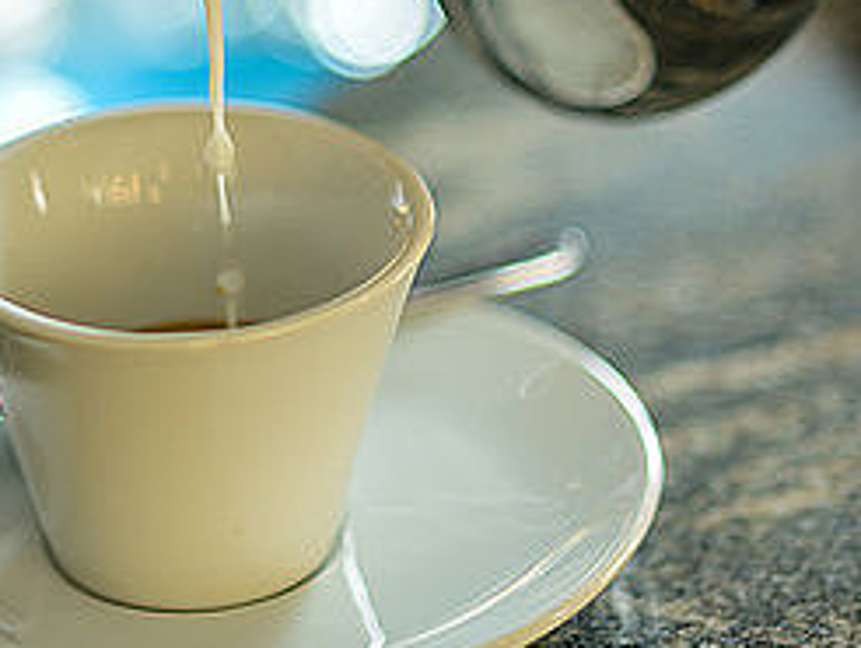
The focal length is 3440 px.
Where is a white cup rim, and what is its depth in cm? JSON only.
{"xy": [169, 338], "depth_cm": 57.6}
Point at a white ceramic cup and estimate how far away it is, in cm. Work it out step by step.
Location: (197, 401)
Opposite edges: (166, 110), (201, 604)
Size in pixels = √((201 − 166)² + (604 − 110)²) = 495 px
True size ≈ 8.7 cm
Distance = focal length × true size ÷ size in pixels = 3440 × 8.7 ÷ 495 = 60.5 cm
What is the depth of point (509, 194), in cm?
77.8
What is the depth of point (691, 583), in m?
0.64
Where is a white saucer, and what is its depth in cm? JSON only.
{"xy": [358, 632], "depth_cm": 59.6}
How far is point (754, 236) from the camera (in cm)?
75.8
